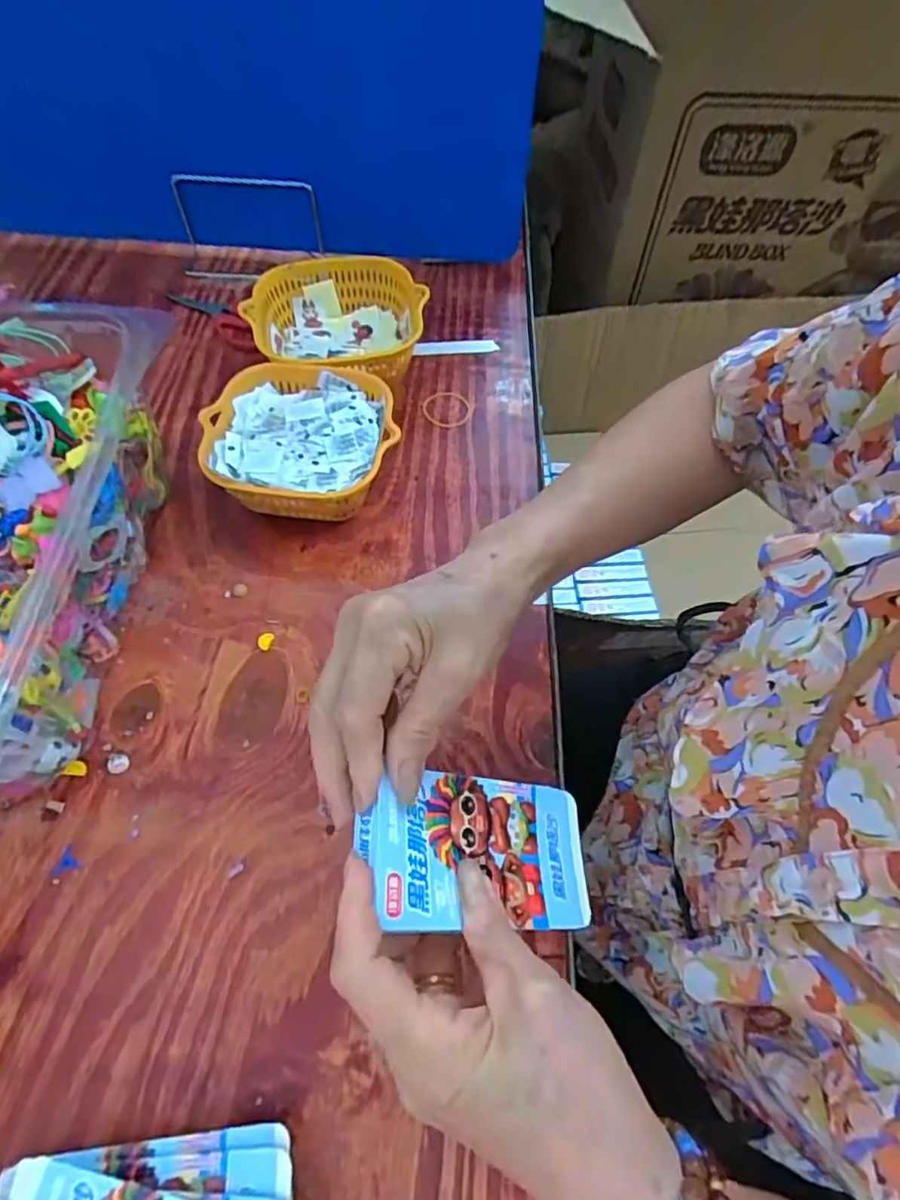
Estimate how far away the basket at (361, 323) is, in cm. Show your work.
Endpoints: (241, 302), (421, 339)
Real size ~ 17.3 cm
Size in the image = sqrt((421 - 241)**2 + (339 - 302)**2) = 184 px
Focal length ~ 600 px
Depth = focal length * real size / size in the image = 600 * 17.3 / 184 = 56.4 cm
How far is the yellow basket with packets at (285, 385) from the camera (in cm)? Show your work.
Endpoints: (199, 440), (400, 439)
Real size ~ 16.4 cm
Size in the image = sqrt((400 - 199)**2 + (440 - 439)**2) = 201 px
Depth = focal length * real size / size in the image = 600 * 16.4 / 201 = 49.0 cm
